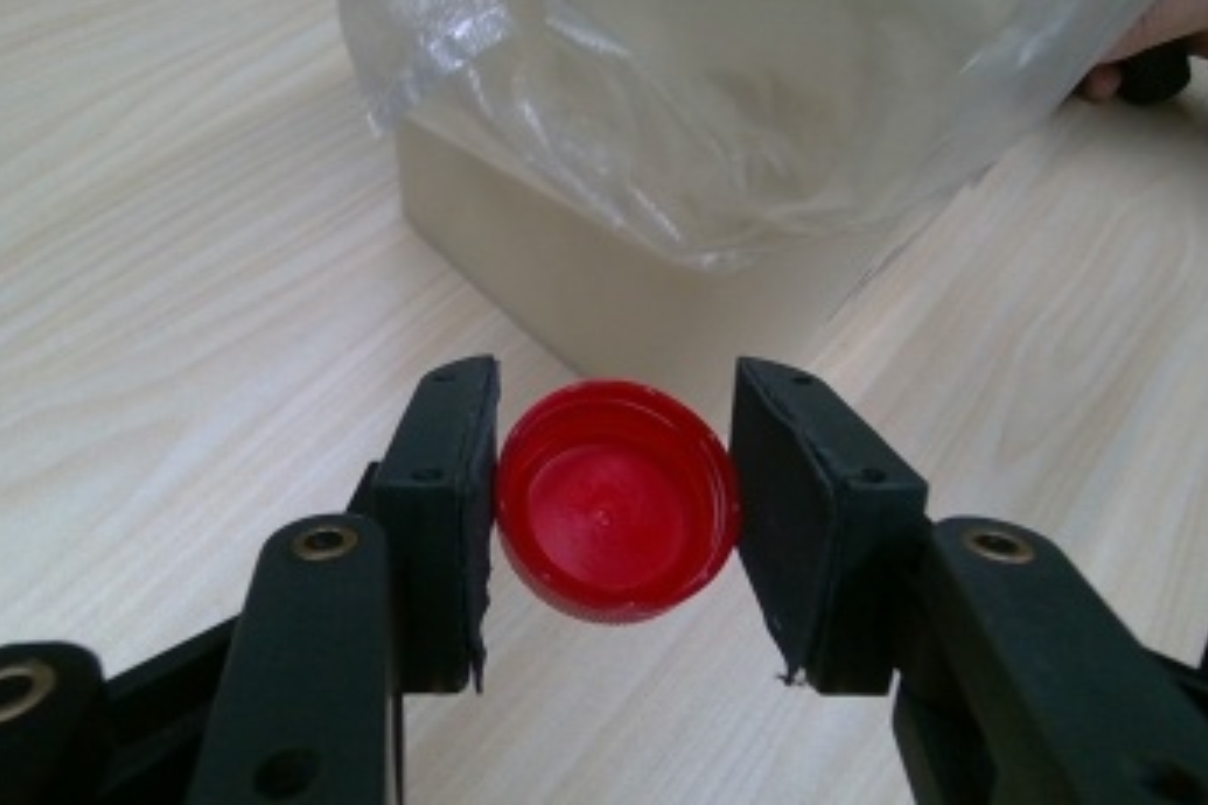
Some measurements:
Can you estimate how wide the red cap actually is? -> 1.1 inches
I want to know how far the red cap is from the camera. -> 3.5 inches
